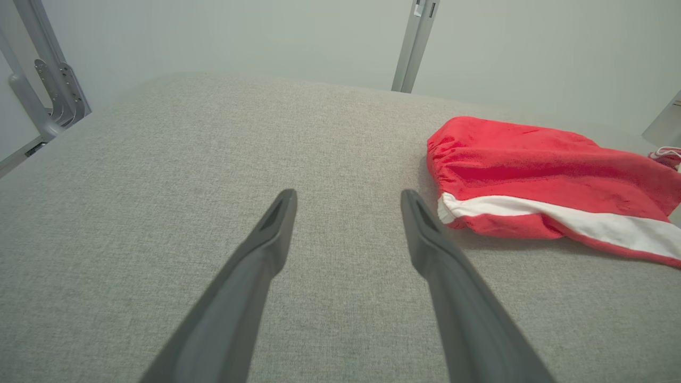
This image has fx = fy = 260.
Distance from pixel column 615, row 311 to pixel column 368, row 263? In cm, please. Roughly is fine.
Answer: 22 cm
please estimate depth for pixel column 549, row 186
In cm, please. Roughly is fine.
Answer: 24 cm
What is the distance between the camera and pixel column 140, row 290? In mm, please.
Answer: 170 mm
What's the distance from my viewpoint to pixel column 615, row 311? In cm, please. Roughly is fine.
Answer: 21 cm
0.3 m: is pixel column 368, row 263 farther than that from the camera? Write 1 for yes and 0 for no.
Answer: 0
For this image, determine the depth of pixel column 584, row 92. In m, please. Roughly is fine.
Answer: 0.84 m
